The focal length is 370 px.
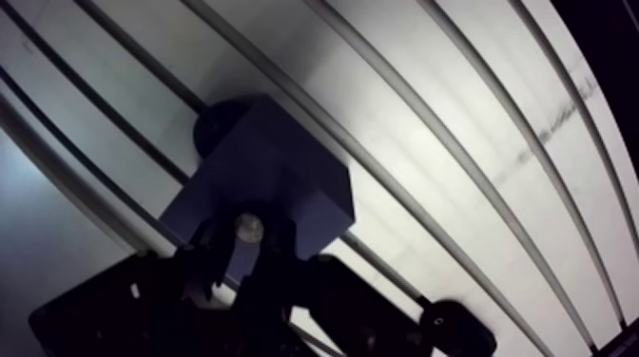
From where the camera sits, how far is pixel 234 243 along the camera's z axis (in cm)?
17.5

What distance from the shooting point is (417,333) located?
0.307 feet

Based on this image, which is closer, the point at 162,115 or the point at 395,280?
the point at 162,115

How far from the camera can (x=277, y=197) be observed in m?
0.174

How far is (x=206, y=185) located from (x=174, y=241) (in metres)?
0.126

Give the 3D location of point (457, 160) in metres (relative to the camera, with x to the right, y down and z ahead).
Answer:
(0.098, -0.019, 0.239)

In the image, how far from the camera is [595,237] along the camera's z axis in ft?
0.852

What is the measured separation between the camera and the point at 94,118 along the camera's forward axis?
0.231 meters

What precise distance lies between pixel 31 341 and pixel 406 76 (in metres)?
0.526

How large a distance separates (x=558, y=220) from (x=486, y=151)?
101mm

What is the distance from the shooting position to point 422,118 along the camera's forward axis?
231 millimetres

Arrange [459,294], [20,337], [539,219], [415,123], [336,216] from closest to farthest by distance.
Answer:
1. [336,216]
2. [415,123]
3. [539,219]
4. [459,294]
5. [20,337]

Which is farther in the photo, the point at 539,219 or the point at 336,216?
the point at 539,219

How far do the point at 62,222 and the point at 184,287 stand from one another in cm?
22.3

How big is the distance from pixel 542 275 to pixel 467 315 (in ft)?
0.261

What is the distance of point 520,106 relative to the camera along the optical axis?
0.218 meters

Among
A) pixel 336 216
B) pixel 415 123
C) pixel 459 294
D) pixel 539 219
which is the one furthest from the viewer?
pixel 459 294

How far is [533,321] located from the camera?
30.1 centimetres

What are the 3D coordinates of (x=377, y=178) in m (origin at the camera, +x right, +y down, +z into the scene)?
(0.043, -0.007, 0.251)

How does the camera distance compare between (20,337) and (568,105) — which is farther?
(20,337)

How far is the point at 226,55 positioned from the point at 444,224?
192 millimetres

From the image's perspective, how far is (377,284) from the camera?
0.284m

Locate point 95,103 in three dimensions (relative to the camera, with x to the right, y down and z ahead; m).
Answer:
(-0.163, -0.063, 0.229)
